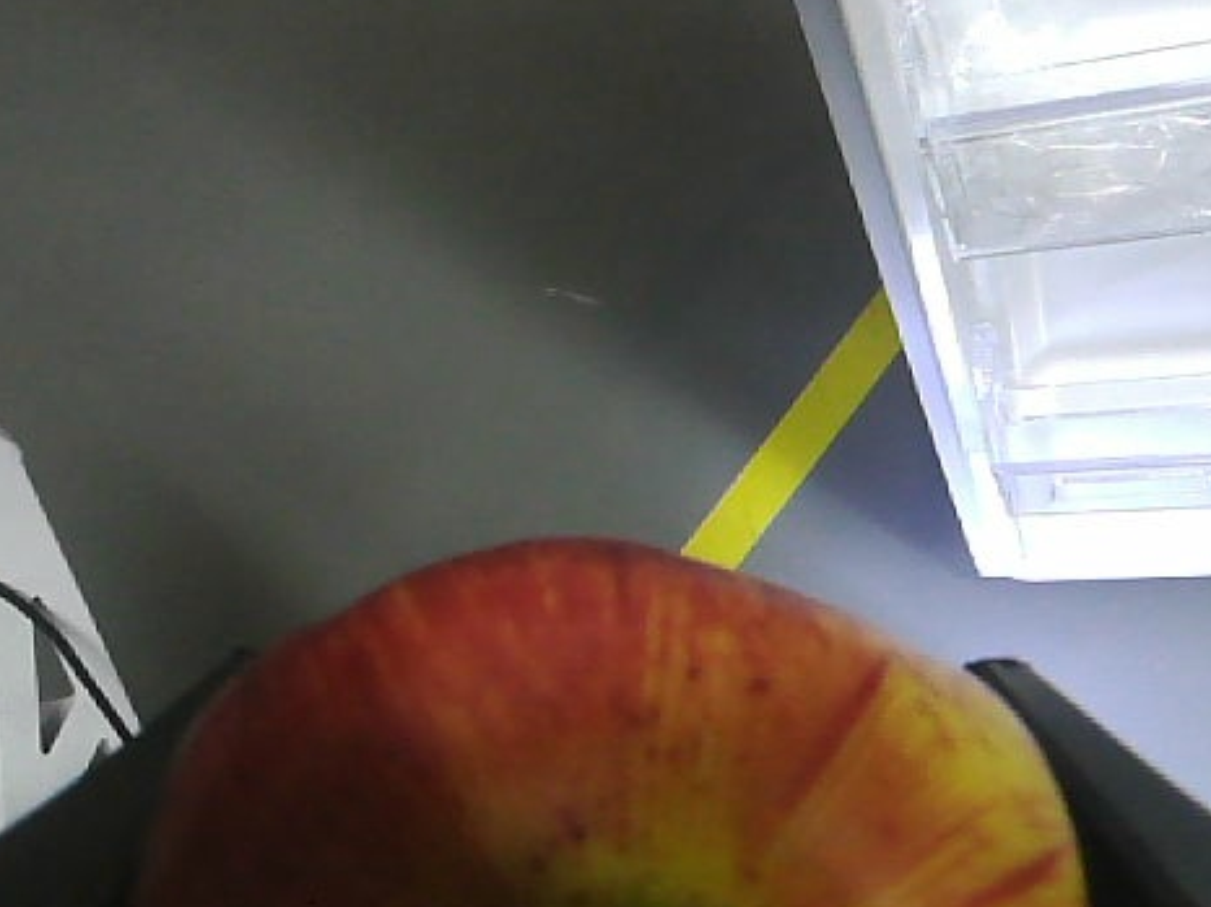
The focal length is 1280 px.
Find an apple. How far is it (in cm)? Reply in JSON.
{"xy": [578, 817], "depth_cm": 8.2}
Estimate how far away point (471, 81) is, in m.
1.548
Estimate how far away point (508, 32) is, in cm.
156.5
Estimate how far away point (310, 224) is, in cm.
153.3
